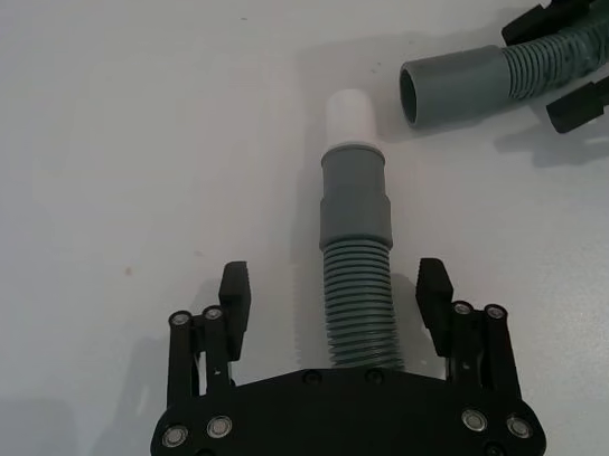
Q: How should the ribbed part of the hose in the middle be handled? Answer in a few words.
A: Gently, without crushing or kinking it.
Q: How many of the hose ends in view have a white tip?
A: One hose end has a white tip.
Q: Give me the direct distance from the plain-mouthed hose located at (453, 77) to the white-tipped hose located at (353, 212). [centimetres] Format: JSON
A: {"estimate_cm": 6.5}
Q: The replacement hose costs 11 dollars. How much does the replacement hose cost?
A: The replacement hose costs 11 dollars.
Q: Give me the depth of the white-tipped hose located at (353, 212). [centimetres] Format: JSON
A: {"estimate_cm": 12.5}
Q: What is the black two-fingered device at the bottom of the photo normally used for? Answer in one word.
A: Gripping
